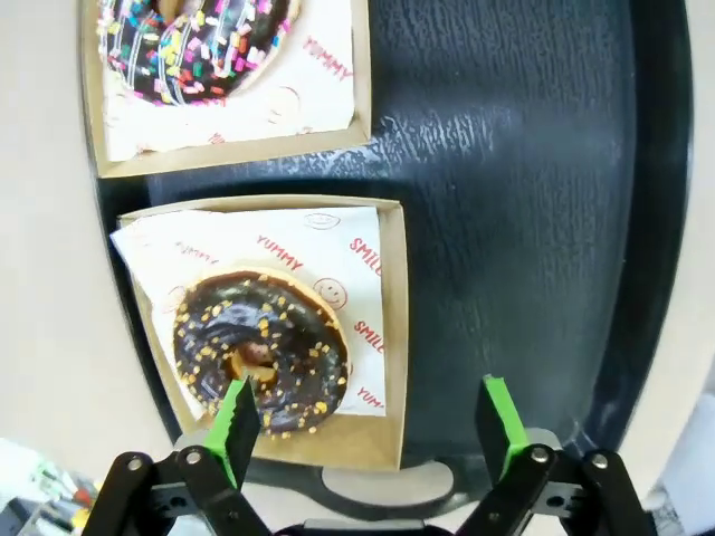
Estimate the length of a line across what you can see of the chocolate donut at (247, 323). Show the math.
Physical size: about 8.3 cm
Edges: (175, 317), (347, 381)
Size in the image = sqrt((347 - 175)^2 + (381 - 317)^2) = 184 px
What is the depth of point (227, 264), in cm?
17.4
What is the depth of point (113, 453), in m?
0.300
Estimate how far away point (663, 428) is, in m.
0.221
